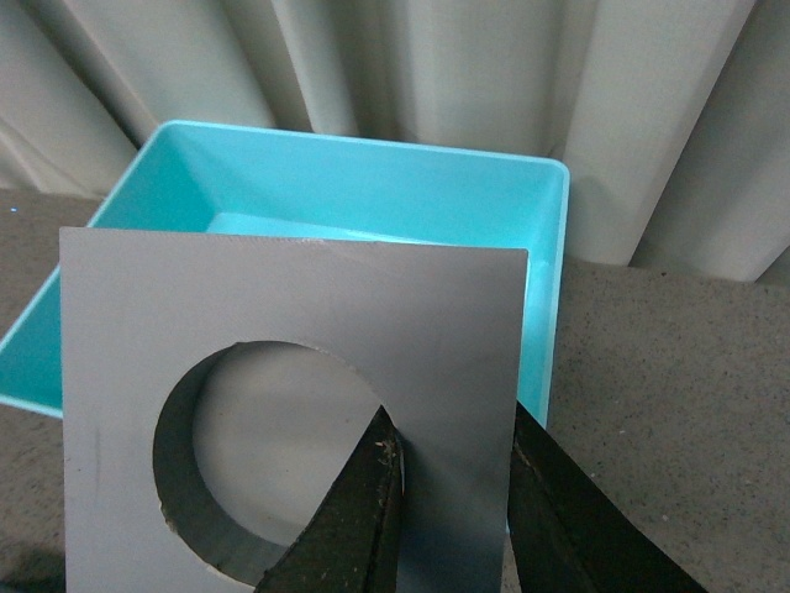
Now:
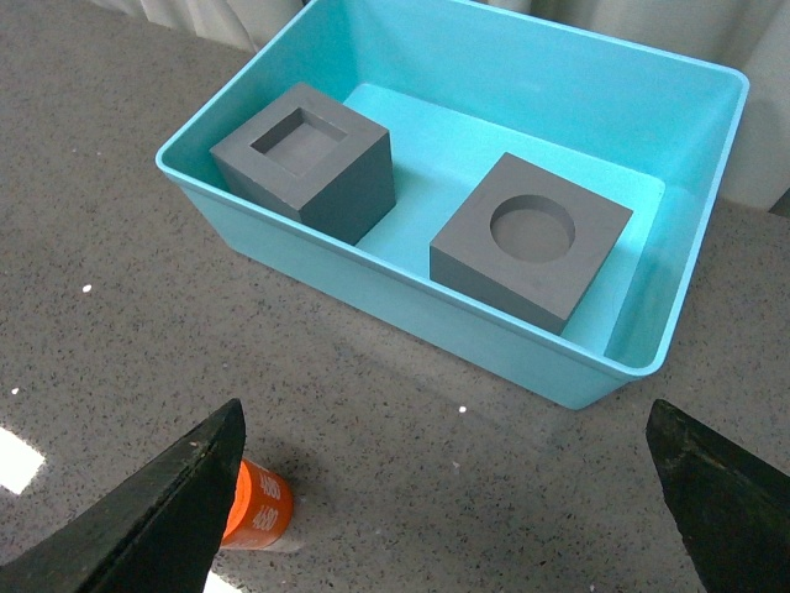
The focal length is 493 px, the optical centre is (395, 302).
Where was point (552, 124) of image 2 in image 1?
[410, 224]
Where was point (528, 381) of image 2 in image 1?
hidden
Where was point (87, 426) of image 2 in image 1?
out of view
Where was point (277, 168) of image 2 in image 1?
hidden
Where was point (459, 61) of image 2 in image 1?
[304, 183]
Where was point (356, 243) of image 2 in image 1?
hidden
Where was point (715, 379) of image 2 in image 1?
[616, 458]
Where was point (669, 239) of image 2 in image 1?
[536, 336]
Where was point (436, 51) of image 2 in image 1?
[279, 177]
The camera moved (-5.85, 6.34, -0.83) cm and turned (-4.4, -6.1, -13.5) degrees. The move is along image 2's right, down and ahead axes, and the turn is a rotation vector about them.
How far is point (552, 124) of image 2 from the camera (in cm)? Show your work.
Same point in image 1: (410, 224)
Lens distortion: small
Without the rotation = (410, 224) rotated by (4.4, 6.1, 13.5) degrees = (486, 196)
Parallax in y = 196 - 124 = 72 px
Pixels from centre = 196 - 302 = -106 px
Depth = (focal length · move down - pixels from centre · move ahead) / parallax = (493 · 6.34 - (-106) · (-0.83)) / 72 = (3125.62 - 87.98) / 72 = 3037.64 / 72 = 42.2 cm
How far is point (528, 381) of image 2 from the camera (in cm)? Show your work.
Same point in image 1: hidden, so can't triangulate
Depth ≈ 31.1 cm
